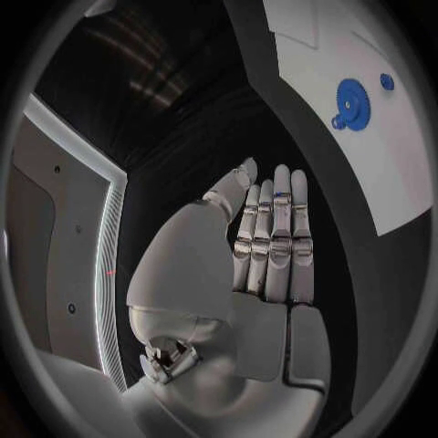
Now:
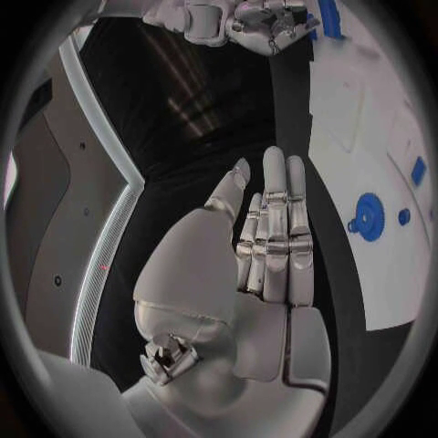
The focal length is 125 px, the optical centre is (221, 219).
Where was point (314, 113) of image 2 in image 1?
[274, 29]
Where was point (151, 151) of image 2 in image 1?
[125, 140]
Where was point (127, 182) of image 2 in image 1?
[109, 182]
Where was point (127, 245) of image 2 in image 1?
[125, 242]
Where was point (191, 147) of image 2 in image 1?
[163, 119]
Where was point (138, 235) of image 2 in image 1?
[132, 228]
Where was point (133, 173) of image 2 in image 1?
[113, 170]
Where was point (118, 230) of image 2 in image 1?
[113, 232]
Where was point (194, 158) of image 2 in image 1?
[169, 129]
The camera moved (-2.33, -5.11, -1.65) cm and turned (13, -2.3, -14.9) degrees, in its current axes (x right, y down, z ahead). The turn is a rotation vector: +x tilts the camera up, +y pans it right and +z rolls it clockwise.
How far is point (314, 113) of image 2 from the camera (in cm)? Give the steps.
Match in image 1: (274, 29)
Lens distortion: too large to triangulate
Estimated depth ≈ 21.1 cm
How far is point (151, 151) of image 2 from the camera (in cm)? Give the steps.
Match in image 1: (125, 140)
Lens distortion: too large to triangulate
Estimated depth ≈ 139.6 cm
